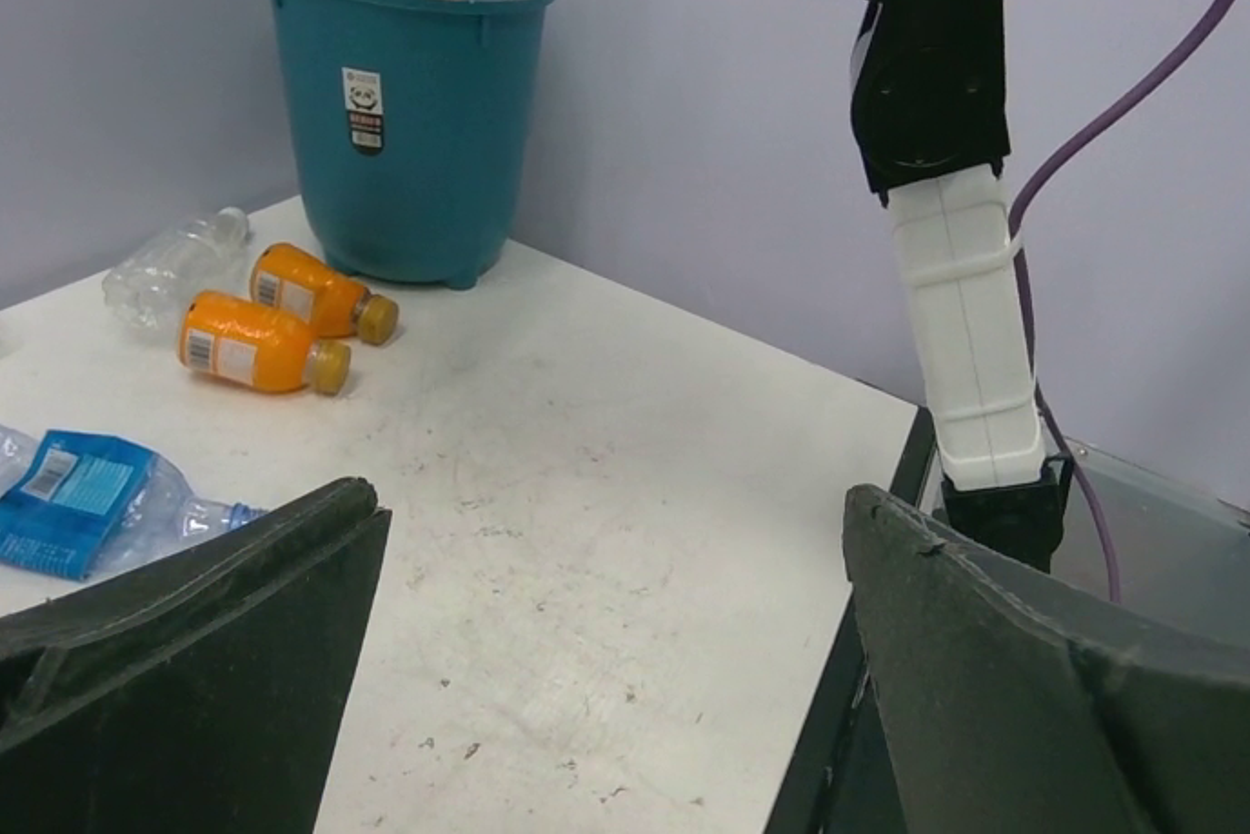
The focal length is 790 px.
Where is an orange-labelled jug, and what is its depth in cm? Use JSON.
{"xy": [246, 344], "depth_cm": 58.1}
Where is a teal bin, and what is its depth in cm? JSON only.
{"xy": [406, 62], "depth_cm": 59.8}
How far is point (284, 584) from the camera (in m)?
0.107
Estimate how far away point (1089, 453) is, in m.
0.751
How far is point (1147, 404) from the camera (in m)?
0.721
